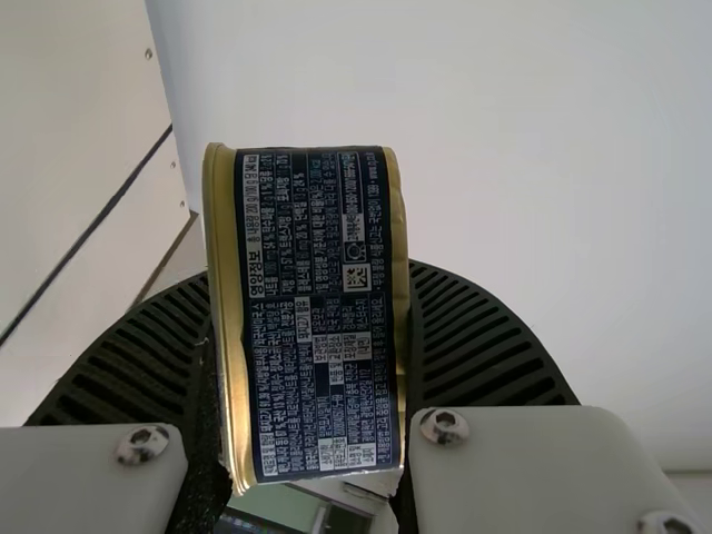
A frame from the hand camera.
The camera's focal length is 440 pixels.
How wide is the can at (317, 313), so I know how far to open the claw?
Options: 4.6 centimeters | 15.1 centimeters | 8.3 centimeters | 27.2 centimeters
4.6 centimeters
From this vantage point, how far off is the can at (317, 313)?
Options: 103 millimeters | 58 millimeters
103 millimeters
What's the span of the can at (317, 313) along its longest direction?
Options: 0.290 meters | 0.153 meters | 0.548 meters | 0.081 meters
0.081 meters
